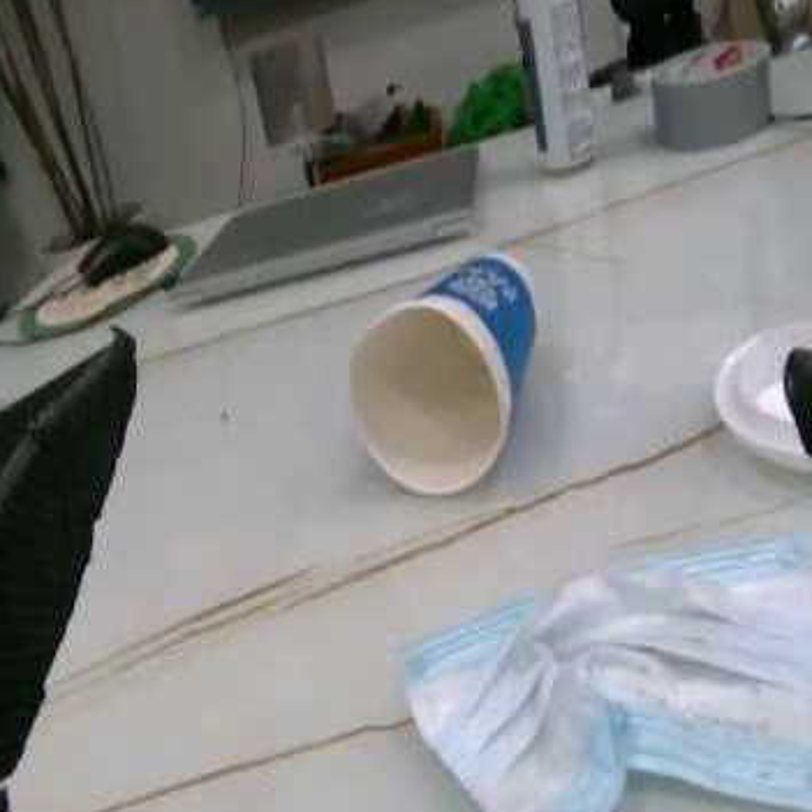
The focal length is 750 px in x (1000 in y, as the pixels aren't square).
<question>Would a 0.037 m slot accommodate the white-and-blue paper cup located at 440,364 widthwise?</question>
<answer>no</answer>
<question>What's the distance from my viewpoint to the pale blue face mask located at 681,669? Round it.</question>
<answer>approximately 0.29 m</answer>
